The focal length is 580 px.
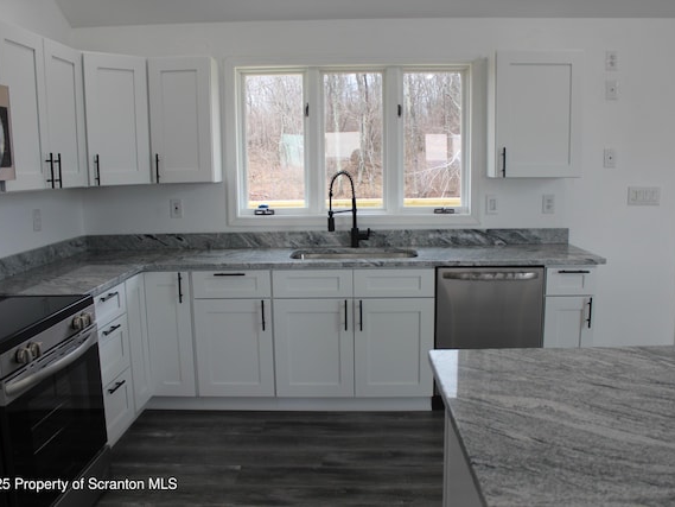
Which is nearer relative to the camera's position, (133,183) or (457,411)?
(457,411)

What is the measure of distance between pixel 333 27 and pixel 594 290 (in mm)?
2159

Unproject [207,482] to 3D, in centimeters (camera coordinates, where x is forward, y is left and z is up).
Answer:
(261, 59, -103)

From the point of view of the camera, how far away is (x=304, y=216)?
372cm

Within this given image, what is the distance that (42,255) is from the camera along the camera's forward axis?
3.28 meters

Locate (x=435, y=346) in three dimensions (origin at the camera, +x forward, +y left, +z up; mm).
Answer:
(3191, -544, -511)

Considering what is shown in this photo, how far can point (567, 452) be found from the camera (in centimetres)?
109

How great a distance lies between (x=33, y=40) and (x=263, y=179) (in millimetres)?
1518

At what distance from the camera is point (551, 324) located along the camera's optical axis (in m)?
3.14

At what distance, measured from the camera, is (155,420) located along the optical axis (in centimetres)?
327

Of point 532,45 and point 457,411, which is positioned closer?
point 457,411

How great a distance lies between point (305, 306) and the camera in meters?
3.20

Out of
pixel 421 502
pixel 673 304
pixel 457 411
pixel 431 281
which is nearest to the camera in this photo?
pixel 457 411

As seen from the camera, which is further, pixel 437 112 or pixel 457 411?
pixel 437 112

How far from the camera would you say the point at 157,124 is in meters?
3.42

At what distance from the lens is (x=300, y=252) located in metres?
3.60

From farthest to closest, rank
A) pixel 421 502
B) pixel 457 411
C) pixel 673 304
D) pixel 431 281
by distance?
pixel 673 304
pixel 431 281
pixel 421 502
pixel 457 411

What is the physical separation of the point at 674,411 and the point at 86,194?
11.5 feet

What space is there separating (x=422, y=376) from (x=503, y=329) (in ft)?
1.69

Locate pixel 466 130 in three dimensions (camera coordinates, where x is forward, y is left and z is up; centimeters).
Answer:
(367, -82, 78)

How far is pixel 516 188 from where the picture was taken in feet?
11.9

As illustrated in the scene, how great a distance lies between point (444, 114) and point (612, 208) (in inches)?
47.8

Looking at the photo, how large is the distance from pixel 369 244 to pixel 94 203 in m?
1.79
